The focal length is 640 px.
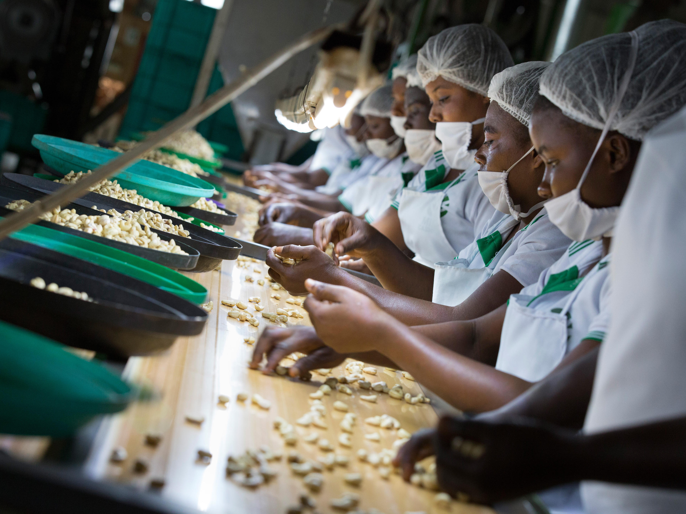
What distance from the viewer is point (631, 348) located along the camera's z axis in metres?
0.89

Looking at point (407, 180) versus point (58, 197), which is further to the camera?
point (407, 180)

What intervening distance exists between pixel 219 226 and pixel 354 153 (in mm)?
3387

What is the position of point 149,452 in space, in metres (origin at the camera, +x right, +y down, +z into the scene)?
(-0.26, 0.26, 0.86)

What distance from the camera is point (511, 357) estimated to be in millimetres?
1392

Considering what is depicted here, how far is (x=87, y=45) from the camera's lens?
6264mm

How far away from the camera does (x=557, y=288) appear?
4.66ft

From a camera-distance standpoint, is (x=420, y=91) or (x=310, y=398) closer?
(x=310, y=398)

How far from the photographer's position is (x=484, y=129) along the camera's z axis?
2.02 metres

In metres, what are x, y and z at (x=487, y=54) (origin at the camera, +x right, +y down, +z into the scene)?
(0.55, -0.77, 2.45)

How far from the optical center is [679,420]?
752mm

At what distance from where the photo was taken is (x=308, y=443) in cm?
103

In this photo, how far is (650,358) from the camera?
2.85 ft

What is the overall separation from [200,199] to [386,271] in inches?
28.6

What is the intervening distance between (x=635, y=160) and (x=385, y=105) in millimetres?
2624

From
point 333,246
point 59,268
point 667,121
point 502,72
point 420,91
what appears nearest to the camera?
point 667,121

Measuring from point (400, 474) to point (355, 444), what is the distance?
0.10 m

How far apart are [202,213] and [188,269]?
780 millimetres

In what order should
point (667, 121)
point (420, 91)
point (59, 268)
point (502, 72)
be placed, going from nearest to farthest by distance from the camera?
point (667, 121) → point (59, 268) → point (502, 72) → point (420, 91)

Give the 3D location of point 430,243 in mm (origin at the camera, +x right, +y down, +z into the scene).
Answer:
(362, -55, 2642)

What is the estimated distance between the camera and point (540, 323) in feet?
4.43

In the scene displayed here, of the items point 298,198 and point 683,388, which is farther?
point 298,198

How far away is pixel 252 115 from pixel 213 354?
498 centimetres
